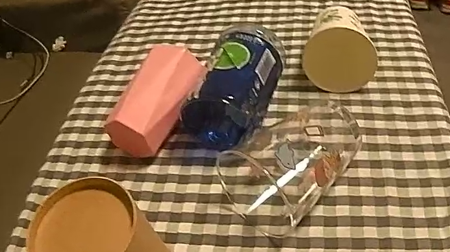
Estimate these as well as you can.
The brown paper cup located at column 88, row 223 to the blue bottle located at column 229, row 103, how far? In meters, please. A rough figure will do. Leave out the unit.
0.14
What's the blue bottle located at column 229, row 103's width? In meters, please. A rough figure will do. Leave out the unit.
0.06
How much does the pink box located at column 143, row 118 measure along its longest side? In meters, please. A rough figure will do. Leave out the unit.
0.11
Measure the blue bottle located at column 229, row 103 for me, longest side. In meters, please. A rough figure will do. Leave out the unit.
0.12
